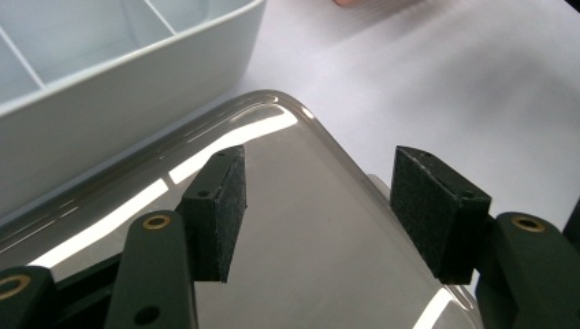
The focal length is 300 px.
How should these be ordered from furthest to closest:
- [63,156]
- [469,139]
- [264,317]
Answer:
[469,139]
[264,317]
[63,156]

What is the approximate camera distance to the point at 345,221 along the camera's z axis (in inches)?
7.67

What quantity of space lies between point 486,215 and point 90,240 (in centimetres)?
17.3

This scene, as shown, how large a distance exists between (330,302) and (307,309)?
0.048 ft

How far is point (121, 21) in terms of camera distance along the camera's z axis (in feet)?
0.625

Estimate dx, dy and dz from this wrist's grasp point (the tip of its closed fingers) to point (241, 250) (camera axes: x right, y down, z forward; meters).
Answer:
(-0.038, 0.047, 0.060)

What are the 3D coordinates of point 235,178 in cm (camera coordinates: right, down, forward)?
(-1.6, 0.4, 9.0)

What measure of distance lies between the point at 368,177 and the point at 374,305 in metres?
0.083

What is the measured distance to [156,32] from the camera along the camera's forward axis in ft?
0.535

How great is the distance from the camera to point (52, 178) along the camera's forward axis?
0.470 ft

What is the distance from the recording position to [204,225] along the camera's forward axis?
0.226 ft

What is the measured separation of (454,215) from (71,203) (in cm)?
17.7

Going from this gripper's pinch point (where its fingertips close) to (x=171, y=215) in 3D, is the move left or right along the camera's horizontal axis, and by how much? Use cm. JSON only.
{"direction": "left", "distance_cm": 3.7}

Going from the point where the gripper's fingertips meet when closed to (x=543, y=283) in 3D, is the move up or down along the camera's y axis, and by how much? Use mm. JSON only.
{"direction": "down", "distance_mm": 19}

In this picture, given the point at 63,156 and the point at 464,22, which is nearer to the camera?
the point at 63,156

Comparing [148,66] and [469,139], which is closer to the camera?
[148,66]

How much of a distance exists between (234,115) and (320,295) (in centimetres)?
12.6

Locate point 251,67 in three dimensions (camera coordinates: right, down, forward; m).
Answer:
(-0.029, -0.072, 0.222)

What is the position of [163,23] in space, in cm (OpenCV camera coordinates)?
(-6.4, -7.1, 14.9)

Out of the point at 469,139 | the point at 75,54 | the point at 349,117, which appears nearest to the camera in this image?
the point at 75,54

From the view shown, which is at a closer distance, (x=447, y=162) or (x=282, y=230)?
(x=282, y=230)

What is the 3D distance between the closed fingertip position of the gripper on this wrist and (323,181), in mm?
91

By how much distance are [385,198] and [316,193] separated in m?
0.051

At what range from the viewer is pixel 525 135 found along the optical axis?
0.277 metres

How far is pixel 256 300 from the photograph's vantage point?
0.163 metres

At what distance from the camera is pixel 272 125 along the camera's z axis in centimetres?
20.7

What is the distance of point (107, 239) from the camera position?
6.09 inches
